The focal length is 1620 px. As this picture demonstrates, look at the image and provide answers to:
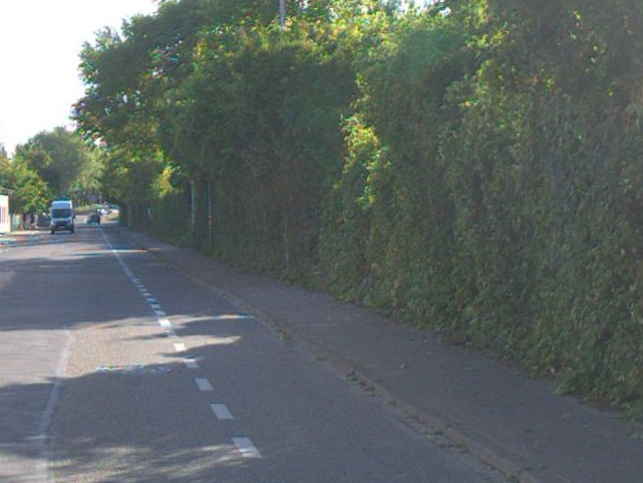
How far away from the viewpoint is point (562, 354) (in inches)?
567

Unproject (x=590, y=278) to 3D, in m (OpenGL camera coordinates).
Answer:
(2.22, -0.29, -13.66)

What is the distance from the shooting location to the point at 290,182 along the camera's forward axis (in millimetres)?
32597

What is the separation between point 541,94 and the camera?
14111 millimetres

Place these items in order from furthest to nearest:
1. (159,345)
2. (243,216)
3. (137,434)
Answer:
1. (243,216)
2. (159,345)
3. (137,434)

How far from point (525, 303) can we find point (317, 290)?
11.9 meters

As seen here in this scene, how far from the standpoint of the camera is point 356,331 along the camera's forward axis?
1988 cm

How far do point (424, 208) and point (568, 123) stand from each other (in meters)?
6.73

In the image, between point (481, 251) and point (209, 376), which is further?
point (481, 251)

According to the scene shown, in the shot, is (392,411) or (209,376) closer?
(392,411)

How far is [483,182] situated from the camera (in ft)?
55.1

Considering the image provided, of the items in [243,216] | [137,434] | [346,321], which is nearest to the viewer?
[137,434]

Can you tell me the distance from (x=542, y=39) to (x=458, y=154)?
3948 mm

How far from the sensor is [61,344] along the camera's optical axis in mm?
18815

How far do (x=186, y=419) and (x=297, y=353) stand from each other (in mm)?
5796

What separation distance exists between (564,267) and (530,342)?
154cm

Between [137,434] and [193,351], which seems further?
[193,351]

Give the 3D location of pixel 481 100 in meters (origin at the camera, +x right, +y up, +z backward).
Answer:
(1.60, 1.34, -16.38)

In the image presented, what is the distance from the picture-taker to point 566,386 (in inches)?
525

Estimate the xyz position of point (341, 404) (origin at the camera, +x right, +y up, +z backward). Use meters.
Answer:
(0.16, -1.27, -13.42)

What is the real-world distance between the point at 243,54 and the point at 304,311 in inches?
370

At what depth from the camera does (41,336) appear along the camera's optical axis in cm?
1953

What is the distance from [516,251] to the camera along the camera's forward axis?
16309mm
